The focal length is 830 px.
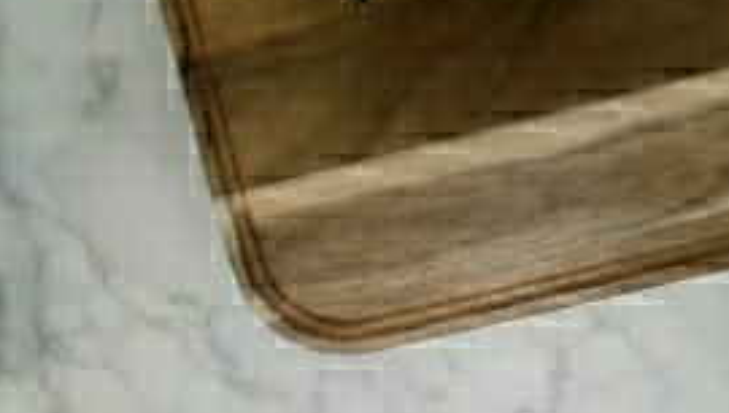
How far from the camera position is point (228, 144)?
405 millimetres

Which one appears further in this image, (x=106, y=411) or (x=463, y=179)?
(x=106, y=411)

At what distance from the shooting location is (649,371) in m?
0.396

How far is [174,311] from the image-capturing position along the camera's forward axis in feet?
1.384

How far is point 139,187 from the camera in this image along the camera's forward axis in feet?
1.391

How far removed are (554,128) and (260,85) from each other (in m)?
0.143

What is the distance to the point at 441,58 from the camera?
0.395 meters

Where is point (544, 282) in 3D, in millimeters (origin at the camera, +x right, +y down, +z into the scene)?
(85, 36, 394)

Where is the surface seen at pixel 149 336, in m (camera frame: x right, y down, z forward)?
(-0.106, 0.064, 0.423)

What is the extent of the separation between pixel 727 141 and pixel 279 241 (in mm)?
216

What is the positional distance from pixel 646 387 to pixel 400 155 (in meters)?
0.161

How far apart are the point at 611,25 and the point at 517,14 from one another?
0.147ft

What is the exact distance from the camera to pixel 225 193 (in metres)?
0.404

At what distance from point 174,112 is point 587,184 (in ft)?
0.678

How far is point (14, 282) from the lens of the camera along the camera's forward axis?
1.416 feet

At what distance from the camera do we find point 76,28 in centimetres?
42.8

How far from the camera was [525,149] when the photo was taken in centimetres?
39.1

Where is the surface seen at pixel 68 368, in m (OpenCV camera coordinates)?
(-0.147, 0.080, 0.428)

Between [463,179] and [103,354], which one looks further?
[103,354]

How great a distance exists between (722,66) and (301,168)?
20.5 centimetres
